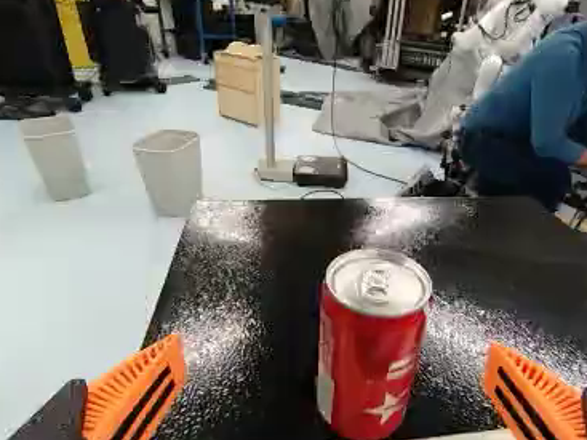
Prompt: Compared with the surface at (544, 426), is the surface at (216, 170) closer to the camera?
Response: No.

Prompt: Compared with the surface at (267, 240), is the surface at (335, 420) closer to the camera?
Response: Yes.

Prompt: Compared with the surface at (517, 279), is the surface at (178, 172) closer to the camera?
Response: No.

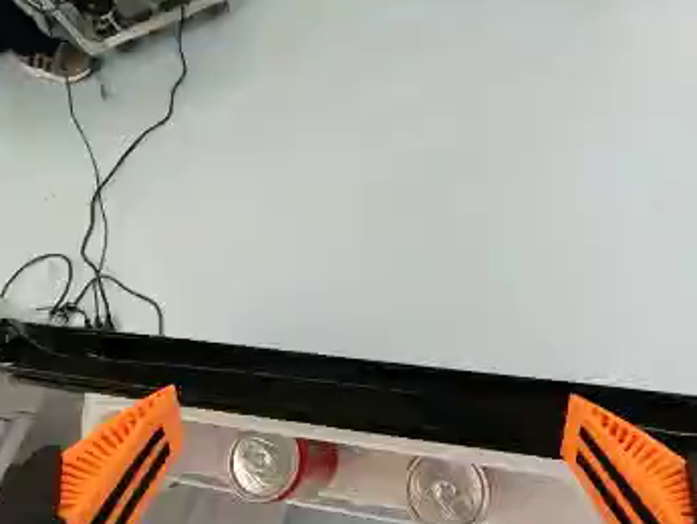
Prompt: Compared with the surface at (540, 341), is the surface at (373, 136) closer to the camera?
Response: No.

Prompt: Compared with the surface at (121, 216), is the surface at (573, 238) closer to the camera?
Response: Yes.

Prompt: Compared with the surface at (603, 174), is the surface at (299, 79) closer to the camera?
Response: No.

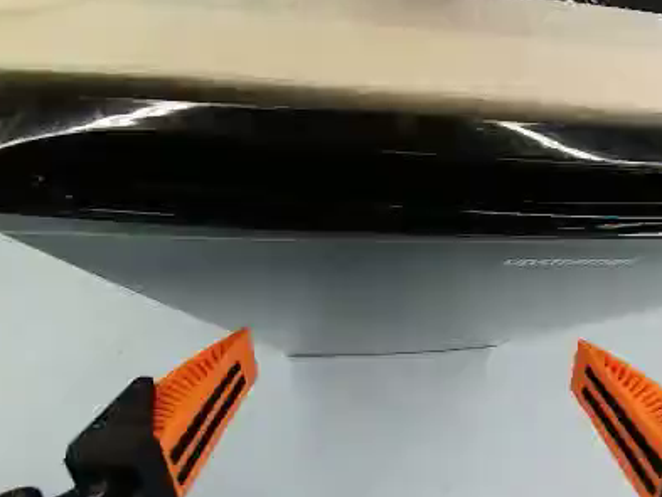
Prompt: Compared with the surface at (315, 427), is the surface at (595, 369) closer to the camera?
Response: Yes.

Prompt: Compared with the surface at (31, 287), is the surface at (597, 482) closer to the camera?
Response: Yes.

Prompt: Compared with the surface at (170, 411), is the surface at (388, 480) closer to the camera?
Response: No.

